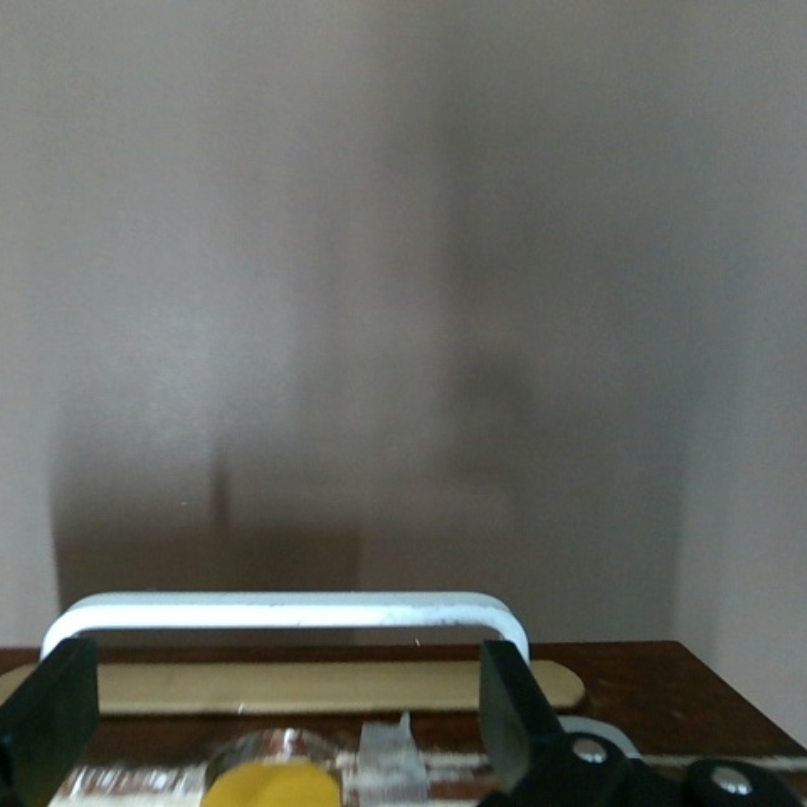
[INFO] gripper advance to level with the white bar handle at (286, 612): 5.8 cm.
